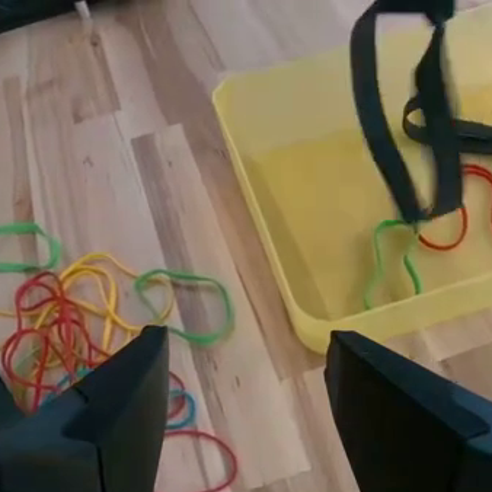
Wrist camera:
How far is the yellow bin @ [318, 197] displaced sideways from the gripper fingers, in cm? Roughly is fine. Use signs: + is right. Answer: +7
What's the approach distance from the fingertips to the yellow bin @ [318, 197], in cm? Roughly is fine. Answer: 23
